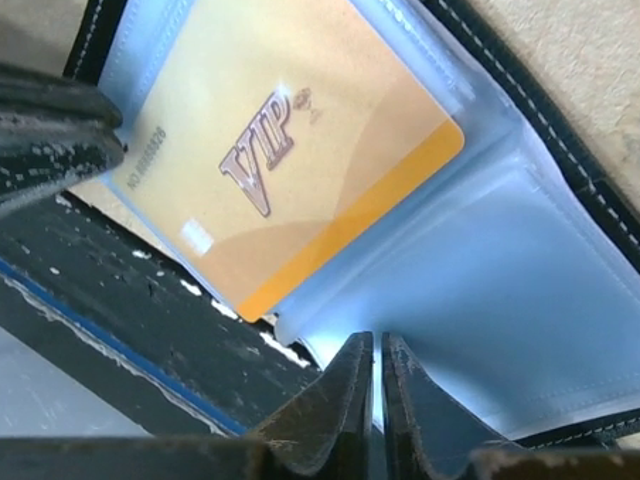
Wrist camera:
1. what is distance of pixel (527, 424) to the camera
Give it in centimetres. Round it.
Somewhere near 13 centimetres.
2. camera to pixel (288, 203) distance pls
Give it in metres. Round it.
0.12 metres.
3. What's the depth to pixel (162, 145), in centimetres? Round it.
14 centimetres or so.
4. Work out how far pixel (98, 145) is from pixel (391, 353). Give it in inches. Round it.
It comes to 3 inches.
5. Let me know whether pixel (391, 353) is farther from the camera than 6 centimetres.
yes
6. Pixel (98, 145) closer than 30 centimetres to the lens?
yes
